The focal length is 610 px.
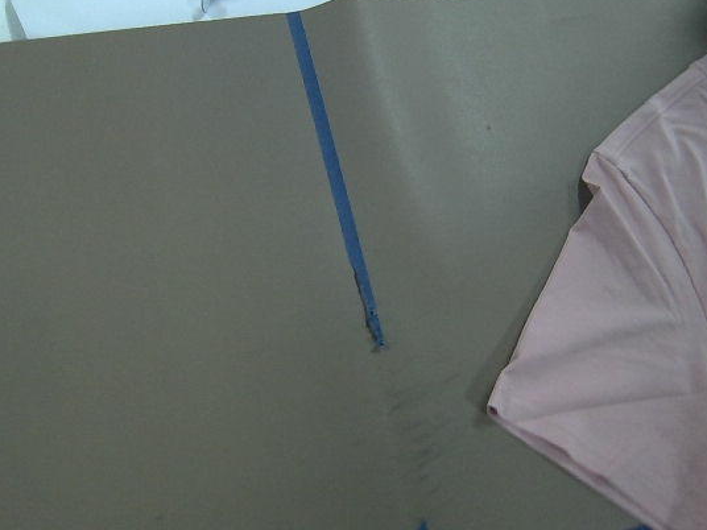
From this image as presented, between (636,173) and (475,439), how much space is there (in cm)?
23.7

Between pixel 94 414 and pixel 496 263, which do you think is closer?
pixel 94 414

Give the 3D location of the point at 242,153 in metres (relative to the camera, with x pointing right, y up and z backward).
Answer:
(-0.075, 0.075, -0.413)

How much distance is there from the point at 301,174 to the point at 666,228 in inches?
10.59

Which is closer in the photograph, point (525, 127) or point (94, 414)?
point (94, 414)

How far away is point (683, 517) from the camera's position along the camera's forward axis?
390 mm

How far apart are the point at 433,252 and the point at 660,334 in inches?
6.60

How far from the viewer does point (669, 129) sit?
48.2 centimetres

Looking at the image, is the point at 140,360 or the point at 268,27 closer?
the point at 140,360

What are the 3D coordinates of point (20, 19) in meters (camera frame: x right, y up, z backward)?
(-0.282, 0.209, -0.516)

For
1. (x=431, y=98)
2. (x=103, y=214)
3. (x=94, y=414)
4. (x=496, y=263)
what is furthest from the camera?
(x=431, y=98)

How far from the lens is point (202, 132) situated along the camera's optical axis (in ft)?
1.354

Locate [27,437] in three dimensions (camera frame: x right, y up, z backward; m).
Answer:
(-0.184, -0.097, -0.339)

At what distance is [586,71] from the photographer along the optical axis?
19.11 inches

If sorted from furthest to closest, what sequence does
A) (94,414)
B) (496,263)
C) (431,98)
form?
1. (431,98)
2. (496,263)
3. (94,414)

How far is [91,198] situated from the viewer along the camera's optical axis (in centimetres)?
38.6

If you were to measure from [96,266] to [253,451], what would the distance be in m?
0.148

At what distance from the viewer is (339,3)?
463 millimetres

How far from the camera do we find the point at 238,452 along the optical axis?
14.03 inches

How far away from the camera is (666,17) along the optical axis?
51.6 centimetres

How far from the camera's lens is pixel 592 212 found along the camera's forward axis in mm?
447

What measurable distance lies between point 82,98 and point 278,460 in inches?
10.54

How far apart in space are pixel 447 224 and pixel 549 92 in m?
0.141
